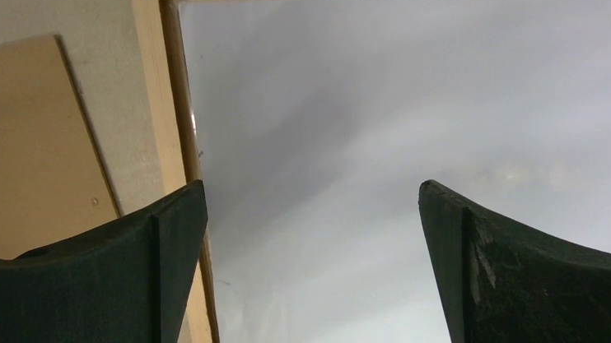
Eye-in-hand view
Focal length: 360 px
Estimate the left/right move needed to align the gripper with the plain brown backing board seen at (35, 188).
left 188 mm
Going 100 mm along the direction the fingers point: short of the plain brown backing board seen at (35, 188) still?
no
